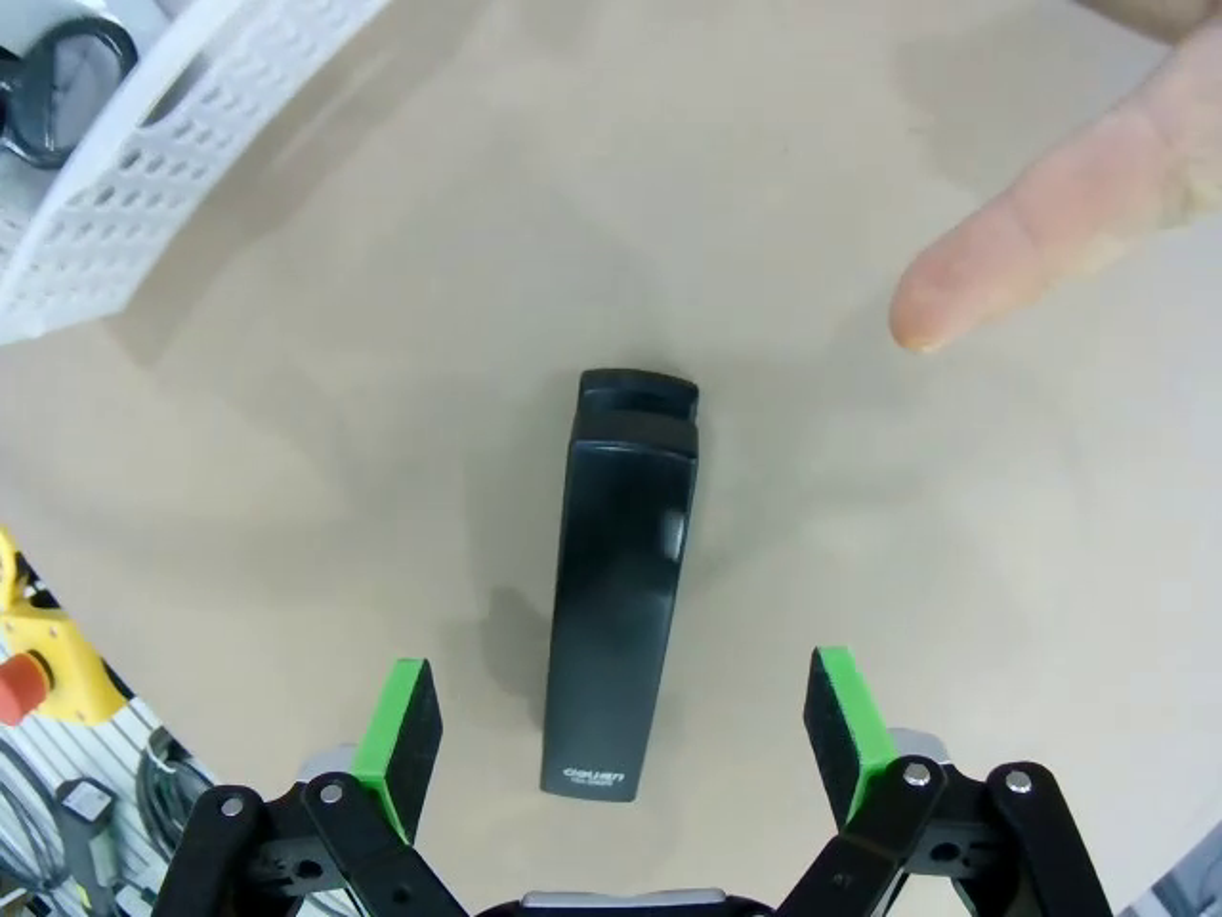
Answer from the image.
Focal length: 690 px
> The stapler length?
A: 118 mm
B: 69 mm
A: 118 mm
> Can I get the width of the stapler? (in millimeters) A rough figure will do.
27 mm
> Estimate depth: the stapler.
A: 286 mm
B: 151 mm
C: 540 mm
B: 151 mm
